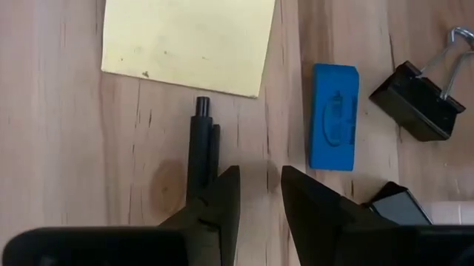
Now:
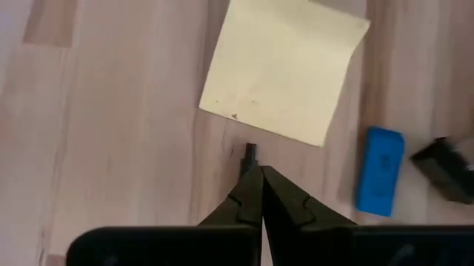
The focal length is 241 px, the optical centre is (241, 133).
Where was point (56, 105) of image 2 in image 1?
out of view
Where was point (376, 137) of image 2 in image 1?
[322, 74]
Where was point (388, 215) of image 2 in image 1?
[350, 169]
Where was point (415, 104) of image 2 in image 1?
[368, 29]
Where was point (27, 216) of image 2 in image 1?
out of view
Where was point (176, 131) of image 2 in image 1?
[79, 103]
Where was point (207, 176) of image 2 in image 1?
[122, 153]
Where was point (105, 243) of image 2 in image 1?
on the gripper
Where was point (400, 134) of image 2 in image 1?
[353, 68]
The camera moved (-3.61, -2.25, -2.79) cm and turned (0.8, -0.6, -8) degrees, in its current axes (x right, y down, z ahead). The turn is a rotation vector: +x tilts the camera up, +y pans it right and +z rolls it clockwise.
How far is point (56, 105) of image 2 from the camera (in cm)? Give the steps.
Match in image 1: out of view, so can't triangulate
Depth by eye ~ 14.6 cm
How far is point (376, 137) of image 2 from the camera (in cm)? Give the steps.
Match in image 1: (322, 74)
Lens distortion: small
With the camera's turn undone = (322, 74) rotated by (-0.8, 0.6, 8) degrees = (332, 89)
Parallax in y = 89 - 137 = -48 px
Pixels from centre = 89 - 133 = -44 px
Depth = (focal length * move down - pixels from centre * move ahead) / parallax = (241 * (-2.25) - (-44) * (-2.79)) / (-48) = (-542.25 - 122.76) / (-48) = -665.01 / (-48) = 13.9 cm
